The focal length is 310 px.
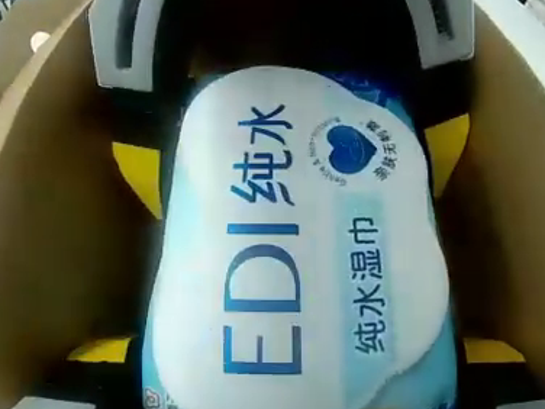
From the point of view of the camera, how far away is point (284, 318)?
6.6cm

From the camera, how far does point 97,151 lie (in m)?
0.10

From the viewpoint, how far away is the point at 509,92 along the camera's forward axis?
0.233ft

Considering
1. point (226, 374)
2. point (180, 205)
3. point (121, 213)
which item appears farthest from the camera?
point (121, 213)

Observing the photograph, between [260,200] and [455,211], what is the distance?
0.287 feet

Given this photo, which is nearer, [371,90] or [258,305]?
[258,305]

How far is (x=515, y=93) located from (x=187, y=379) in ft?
0.40

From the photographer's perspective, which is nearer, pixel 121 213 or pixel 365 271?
pixel 365 271

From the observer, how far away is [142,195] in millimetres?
121

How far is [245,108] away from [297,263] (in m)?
0.05

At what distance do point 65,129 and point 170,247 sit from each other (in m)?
0.06

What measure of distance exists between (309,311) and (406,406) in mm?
36

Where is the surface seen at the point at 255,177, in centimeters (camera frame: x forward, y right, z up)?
(8.0, -0.4, 0.7)

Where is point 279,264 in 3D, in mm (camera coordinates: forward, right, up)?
(70, 1, -14)

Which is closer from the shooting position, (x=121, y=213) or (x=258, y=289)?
(x=258, y=289)

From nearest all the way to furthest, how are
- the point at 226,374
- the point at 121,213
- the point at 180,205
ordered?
1. the point at 226,374
2. the point at 180,205
3. the point at 121,213

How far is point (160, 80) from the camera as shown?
0.09m

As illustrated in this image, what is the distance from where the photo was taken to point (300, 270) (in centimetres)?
7.0

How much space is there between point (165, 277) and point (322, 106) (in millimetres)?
66

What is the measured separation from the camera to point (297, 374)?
60 millimetres

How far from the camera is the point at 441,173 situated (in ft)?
0.37

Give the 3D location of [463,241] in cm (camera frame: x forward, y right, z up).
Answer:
(10.7, 7.7, -1.5)

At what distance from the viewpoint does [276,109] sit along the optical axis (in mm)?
88
